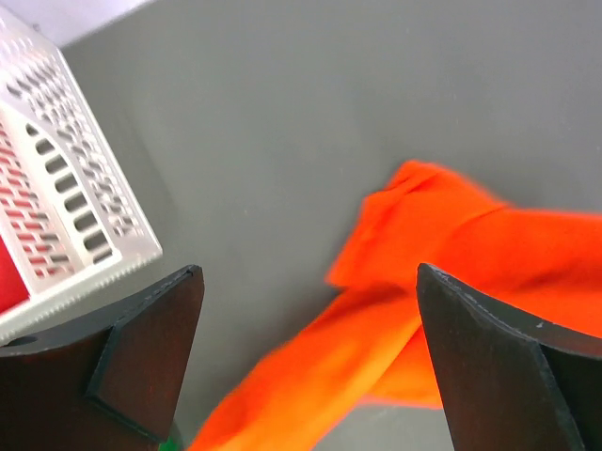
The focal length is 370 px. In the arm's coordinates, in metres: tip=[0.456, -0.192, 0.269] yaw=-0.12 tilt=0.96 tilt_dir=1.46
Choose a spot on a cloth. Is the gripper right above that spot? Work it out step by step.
Cloth: pixel (533, 258)
Where the gripper would land: (314, 265)
Error right in the image ~ 0.199 m
Error up in the image ~ 0.006 m
Image right, in the arm's axes = (cos(yaw), sin(yaw)) = (cos(-0.12), sin(-0.12)) = (0.993, -0.120)
Image up, in the arm's axes = (-sin(yaw), cos(yaw)) = (0.120, 0.993)
Move = error right * image right + error up * image up = 0.199 * (0.993, -0.120) + 0.006 * (0.120, 0.993) = (0.198, -0.018) m
Target = tip + move = (0.456, -0.192) + (0.198, -0.018) = (0.654, -0.210) m
Length of the move = sqrt(0.198**2 + (-0.018)**2) = 0.199 m
Lined up (within 0.02 m)? 0.199 >= 0.02, so no
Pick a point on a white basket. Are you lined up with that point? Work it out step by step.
White basket: pixel (76, 229)
Where the gripper would land: (314, 265)
Error right in the image ~ -0.260 m
Error up in the image ~ 0.038 m
Image right, in the arm's axes = (cos(yaw), sin(yaw)) = (cos(-0.12), sin(-0.12)) = (0.993, -0.120)
Image up, in the arm's axes = (-sin(yaw), cos(yaw)) = (0.120, 0.993)
Move = error right * image right + error up * image up = -0.260 * (0.993, -0.120) + 0.038 * (0.120, 0.993) = (-0.254, 0.069) m
Target = tip + move = (0.456, -0.192) + (-0.254, 0.069) = (0.202, -0.123) m
Length of the move = sqrt((-0.254)**2 + 0.069**2) = 0.263 m
Lined up (within 0.02 m)? 0.263 >= 0.02, so no
